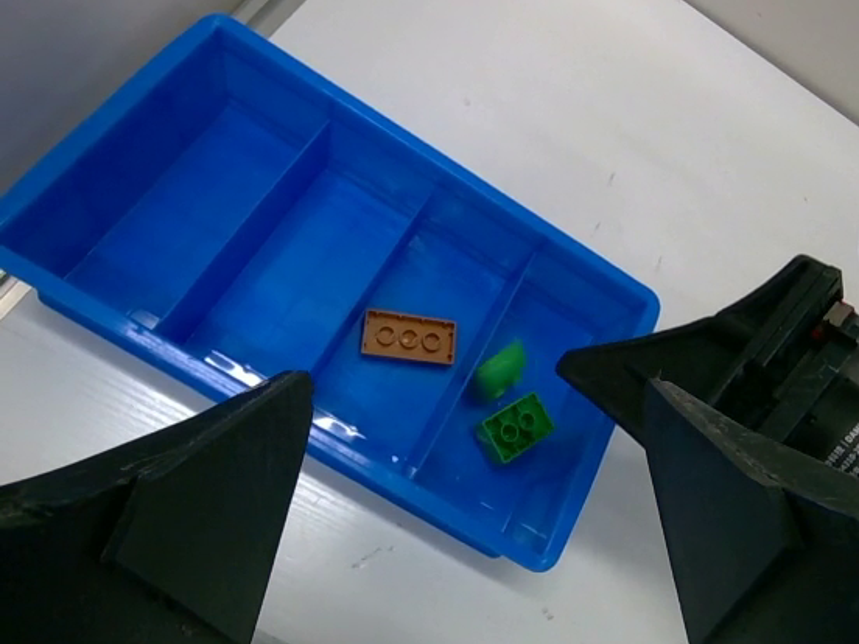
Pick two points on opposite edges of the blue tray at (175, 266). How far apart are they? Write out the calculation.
True span ≈ 34.3 cm
Edges: (80, 127), (609, 433)
Apparent span = √((609 − 80)² + (433 − 127)²) = 611 px
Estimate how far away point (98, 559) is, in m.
0.073
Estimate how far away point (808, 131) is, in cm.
65.1
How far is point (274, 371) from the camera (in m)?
0.395
